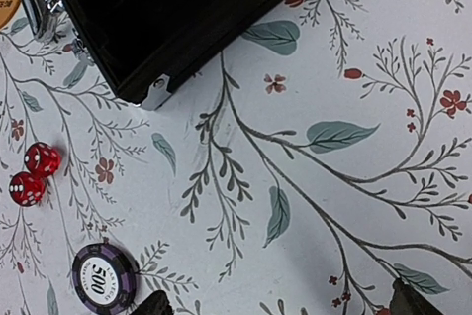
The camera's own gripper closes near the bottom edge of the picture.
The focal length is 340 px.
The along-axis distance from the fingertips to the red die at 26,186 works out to 6.9 cm.
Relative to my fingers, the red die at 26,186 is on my left.
